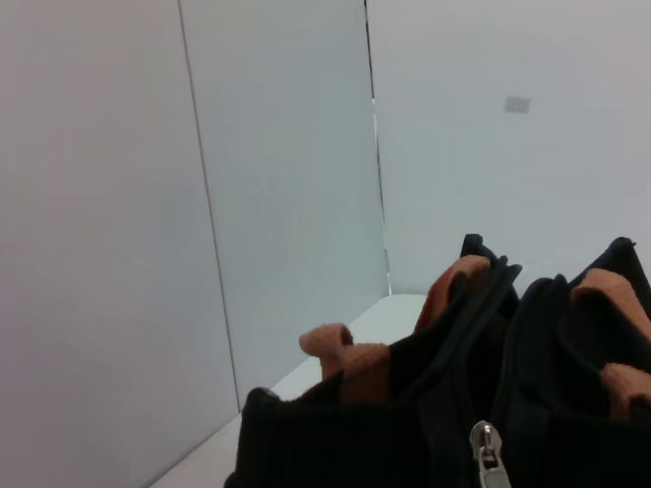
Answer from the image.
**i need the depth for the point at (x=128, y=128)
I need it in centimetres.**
47.3 centimetres

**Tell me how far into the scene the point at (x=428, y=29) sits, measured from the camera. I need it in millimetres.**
834 millimetres

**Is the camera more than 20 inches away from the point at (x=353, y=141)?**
Yep

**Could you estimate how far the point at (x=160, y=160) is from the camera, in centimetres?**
50.4 centimetres

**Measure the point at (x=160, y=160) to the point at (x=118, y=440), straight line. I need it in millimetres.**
220 millimetres

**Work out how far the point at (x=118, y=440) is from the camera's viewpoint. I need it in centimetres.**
46.9 centimetres

